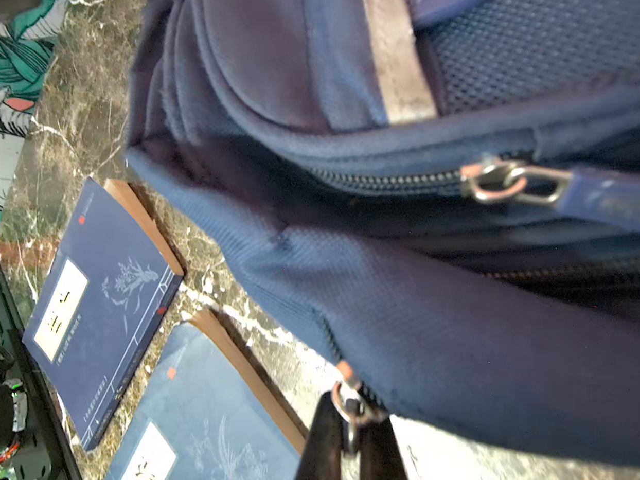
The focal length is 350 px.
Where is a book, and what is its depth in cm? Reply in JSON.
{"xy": [115, 273], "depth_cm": 29.8}
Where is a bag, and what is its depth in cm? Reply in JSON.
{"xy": [629, 177], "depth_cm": 6.3}
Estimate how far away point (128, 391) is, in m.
0.294
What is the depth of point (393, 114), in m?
0.076
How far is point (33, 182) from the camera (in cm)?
46.2
